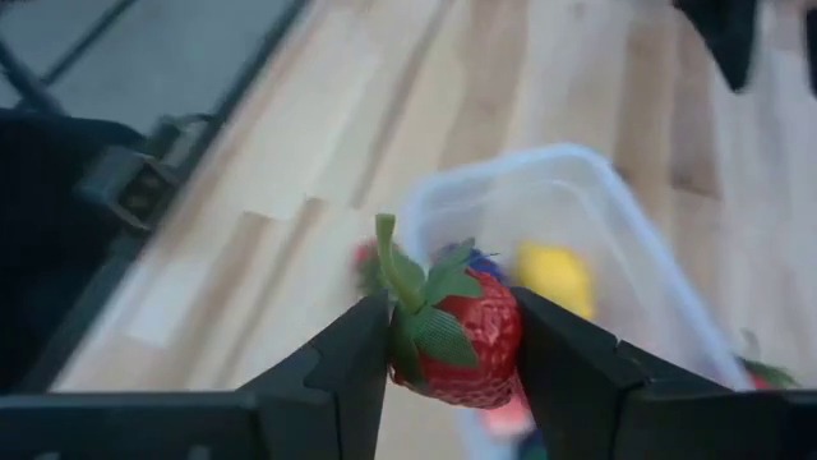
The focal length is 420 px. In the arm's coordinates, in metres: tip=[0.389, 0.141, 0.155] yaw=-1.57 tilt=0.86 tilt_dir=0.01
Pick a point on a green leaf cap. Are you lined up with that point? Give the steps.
Green leaf cap: pixel (415, 288)
Going straight down, the gripper lands at: (450, 303)
Error right in the picture: about -0.009 m
Error up in the picture: about 0.000 m
Picture right, in the arm's axes = (cos(yaw), sin(yaw)) = (cos(-1.57), sin(-1.57)) = (0.001, -1.000)
Picture up, in the arm's axes = (-sin(yaw), cos(yaw)) = (1.000, 0.001)
Move = error right * picture right + error up * picture up = -0.009 * (0.001, -1.000) + 0.000 * (1.000, 0.001) = (0.000, 0.009) m
Goal = tip + move = (0.389, 0.141) + (0.000, 0.009) = (0.389, 0.150) m
Distance to move = sqrt(0.000^2 + 0.009^2) = 0.009 m
Lined up (within 0.02 m)? 0.009 < 0.02, so yes
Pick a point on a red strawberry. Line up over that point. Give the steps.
Red strawberry: pixel (462, 335)
Going straight down, the gripper lands at: (450, 303)
Error right in the picture: about 0.002 m
Error up in the picture: about -0.013 m
Picture right, in the arm's axes = (cos(yaw), sin(yaw)) = (cos(-1.57), sin(-1.57)) = (0.001, -1.000)
Picture up, in the arm's axes = (-sin(yaw), cos(yaw)) = (1.000, 0.001)
Move = error right * picture right + error up * picture up = 0.002 * (0.001, -1.000) + (-0.013) * (1.000, 0.001) = (-0.013, -0.002) m
Goal = tip + move = (0.389, 0.141) + (-0.013, -0.002) = (0.376, 0.139) m
Distance to move = sqrt((-0.013)^2 + (-0.002)^2) = 0.013 m
Lined up already (within 0.02 m)? 0.013 < 0.02, so yes
